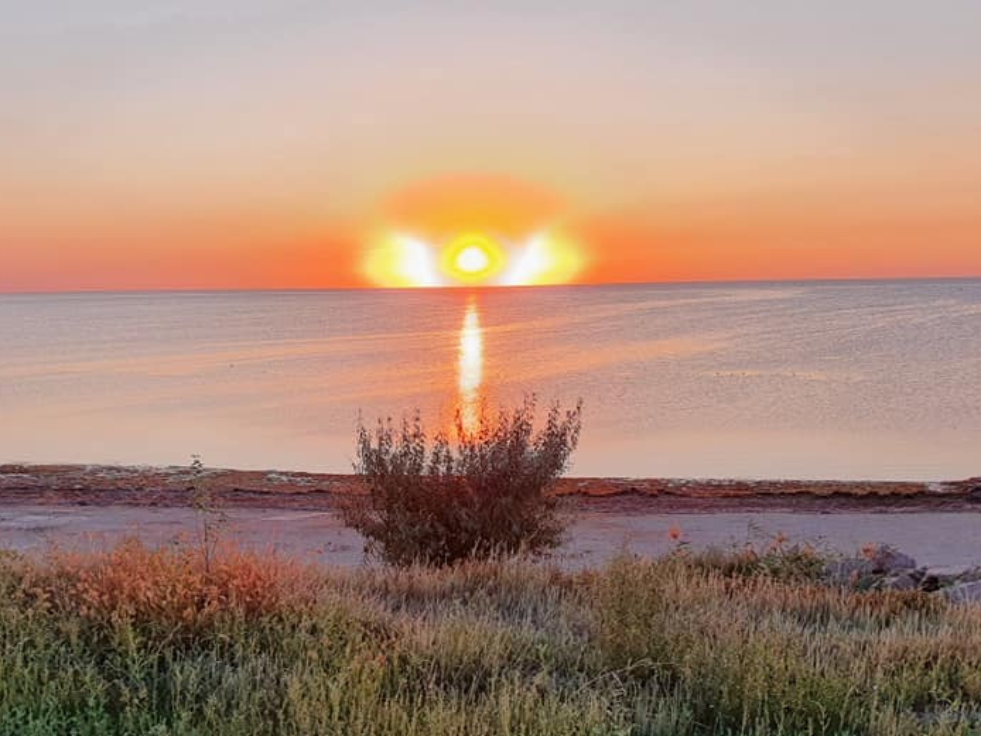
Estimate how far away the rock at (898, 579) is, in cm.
901.6
